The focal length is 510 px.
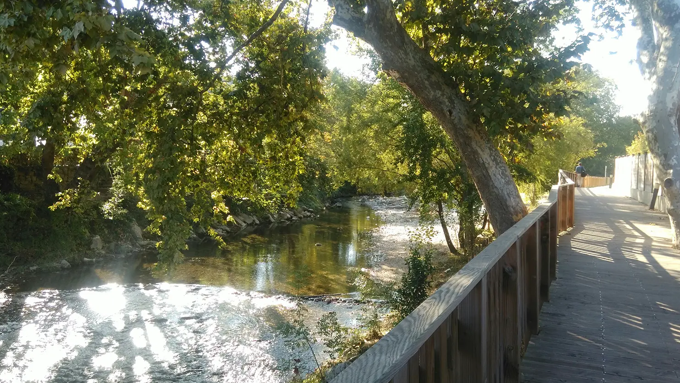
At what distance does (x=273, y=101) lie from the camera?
1025cm

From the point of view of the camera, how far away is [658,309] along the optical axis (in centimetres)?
598

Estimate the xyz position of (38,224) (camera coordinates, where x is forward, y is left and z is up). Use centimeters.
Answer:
(1946, 1146, -125)

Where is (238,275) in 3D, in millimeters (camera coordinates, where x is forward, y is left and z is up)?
(18061, 3566, -2947)

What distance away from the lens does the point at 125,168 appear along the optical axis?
1367cm

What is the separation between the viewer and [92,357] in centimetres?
1078

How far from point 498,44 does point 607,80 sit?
190 feet

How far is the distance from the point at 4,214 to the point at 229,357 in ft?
41.2

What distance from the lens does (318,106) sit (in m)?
13.4

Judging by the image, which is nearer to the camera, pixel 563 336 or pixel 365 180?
pixel 563 336

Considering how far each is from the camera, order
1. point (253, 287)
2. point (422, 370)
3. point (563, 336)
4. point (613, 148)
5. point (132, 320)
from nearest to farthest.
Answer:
point (422, 370) → point (563, 336) → point (132, 320) → point (253, 287) → point (613, 148)

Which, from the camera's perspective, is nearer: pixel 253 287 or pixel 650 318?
pixel 650 318

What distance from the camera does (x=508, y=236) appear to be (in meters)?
3.72

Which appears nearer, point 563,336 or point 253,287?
point 563,336

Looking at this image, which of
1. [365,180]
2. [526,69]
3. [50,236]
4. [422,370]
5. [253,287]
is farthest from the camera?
[365,180]

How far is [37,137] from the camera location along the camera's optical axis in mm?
8987

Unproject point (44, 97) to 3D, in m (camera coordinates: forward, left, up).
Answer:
(8.50, 4.90, 1.56)

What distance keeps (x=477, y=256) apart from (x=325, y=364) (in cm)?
789

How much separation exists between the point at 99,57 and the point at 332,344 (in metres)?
7.11

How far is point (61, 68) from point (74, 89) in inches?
134

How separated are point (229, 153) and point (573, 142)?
89.6 feet

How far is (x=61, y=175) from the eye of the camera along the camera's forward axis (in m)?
22.0

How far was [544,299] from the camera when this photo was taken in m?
6.10
